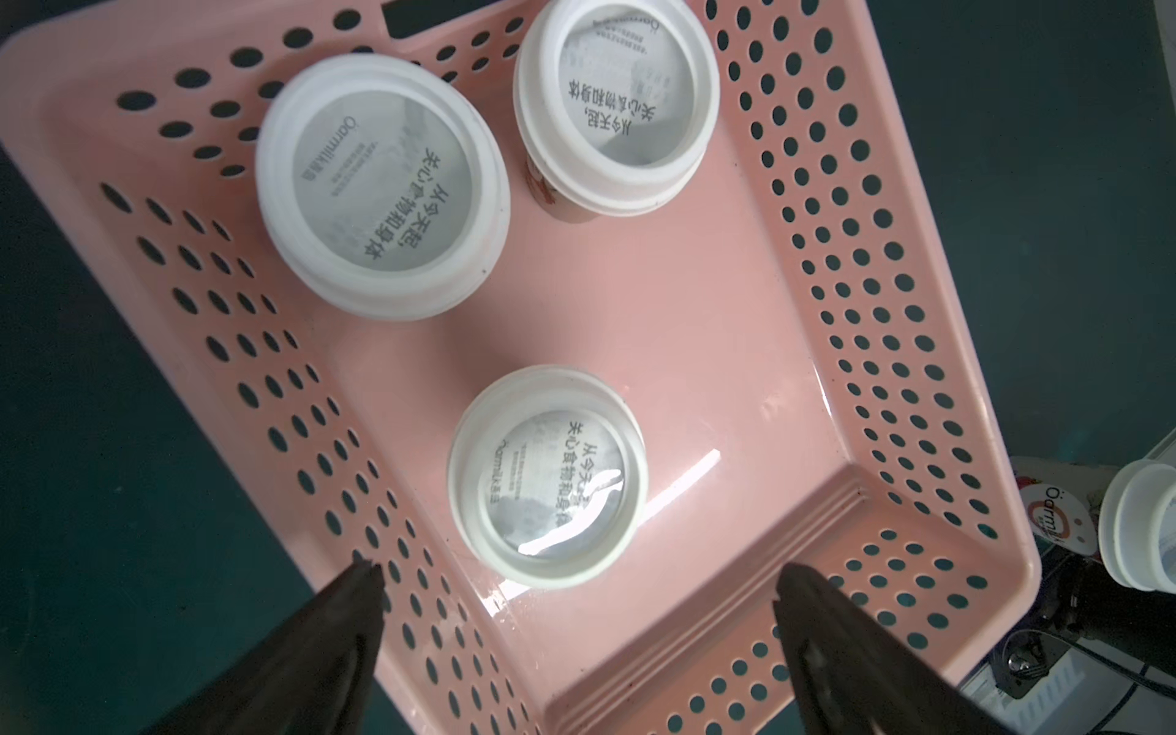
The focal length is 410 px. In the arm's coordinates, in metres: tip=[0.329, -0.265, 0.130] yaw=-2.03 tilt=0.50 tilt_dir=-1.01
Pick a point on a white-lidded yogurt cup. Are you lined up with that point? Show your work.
White-lidded yogurt cup: at (381, 169)
Where the gripper would land: (544, 508)
Gap right in the image: about -0.048 m
Gap up in the image: about 0.099 m
Image right, in the arm's axes = (cos(yaw), sin(yaw)) = (cos(-2.03), sin(-2.03)) = (-0.443, -0.896)
Image up, in the arm's axes = (-sin(yaw), cos(yaw)) = (0.896, -0.443)
Move = gap right * image right + gap up * image up = -0.048 * (-0.443, -0.896) + 0.099 * (0.896, -0.443) = (0.110, -0.001) m
Target = tip + move = (0.329, -0.265) + (0.110, -0.001) = (0.439, -0.266) m
Length of the move = sqrt(0.110^2 + (-0.001)^2) = 0.110 m
Lined up (within 0.02 m)? 0.110 >= 0.02, so no
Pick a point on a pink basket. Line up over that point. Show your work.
Pink basket: at (778, 340)
Where the gripper would land: (544, 508)
Gap right in the image: about 0.151 m
Gap up in the image: about 0.053 m
Image right, in the arm's axes = (cos(yaw), sin(yaw)) = (cos(-2.03), sin(-2.03)) = (-0.443, -0.896)
Image up, in the arm's axes = (-sin(yaw), cos(yaw)) = (0.896, -0.443)
Move = gap right * image right + gap up * image up = 0.151 * (-0.443, -0.896) + 0.053 * (0.896, -0.443) = (-0.019, -0.159) m
Target = tip + move = (0.329, -0.265) + (-0.019, -0.159) = (0.310, -0.424) m
Length of the move = sqrt((-0.019)^2 + (-0.159)^2) = 0.160 m
Lined up before the move (within 0.02 m)? 0.160 >= 0.02, so no
